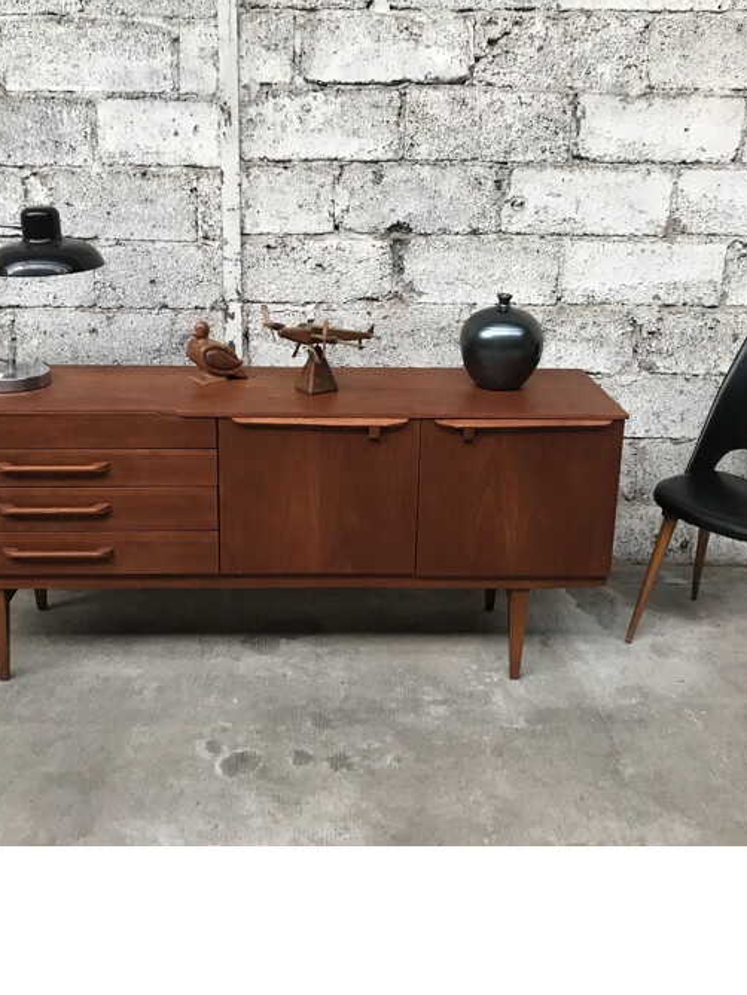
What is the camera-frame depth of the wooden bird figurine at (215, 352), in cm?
276.8
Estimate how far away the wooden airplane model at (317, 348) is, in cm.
266.6
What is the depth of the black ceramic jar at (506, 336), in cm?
267.2
